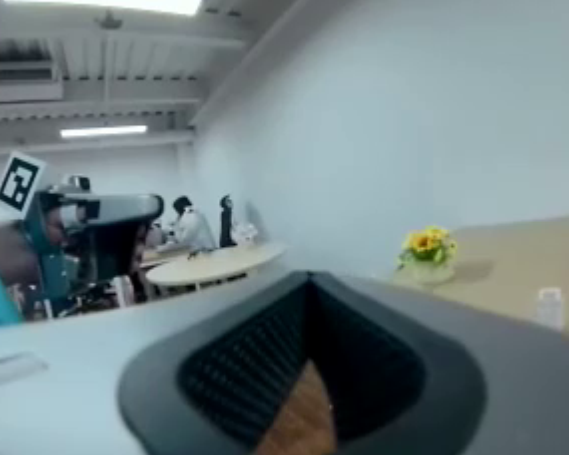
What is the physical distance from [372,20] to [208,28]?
157.9 centimetres

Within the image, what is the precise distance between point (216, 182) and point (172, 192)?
1.251m

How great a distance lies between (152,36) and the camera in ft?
6.767

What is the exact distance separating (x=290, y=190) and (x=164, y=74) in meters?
2.470

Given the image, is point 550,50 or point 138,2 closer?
point 550,50

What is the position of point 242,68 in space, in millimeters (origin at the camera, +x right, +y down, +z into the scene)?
(-467, -1626, 2832)

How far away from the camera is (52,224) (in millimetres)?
282

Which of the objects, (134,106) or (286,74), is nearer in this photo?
(286,74)

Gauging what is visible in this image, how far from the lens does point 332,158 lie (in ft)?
6.890

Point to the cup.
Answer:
[550,308]

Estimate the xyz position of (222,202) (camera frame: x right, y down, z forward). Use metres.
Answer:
(-0.716, -0.273, 3.501)

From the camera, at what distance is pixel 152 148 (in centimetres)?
486.8

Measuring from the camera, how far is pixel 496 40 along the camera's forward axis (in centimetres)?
95.6

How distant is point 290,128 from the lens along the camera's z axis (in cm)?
243.4

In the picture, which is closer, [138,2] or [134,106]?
[138,2]

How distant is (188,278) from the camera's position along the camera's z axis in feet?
5.372

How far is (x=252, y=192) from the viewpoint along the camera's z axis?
335.3cm

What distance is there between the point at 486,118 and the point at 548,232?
0.575 meters
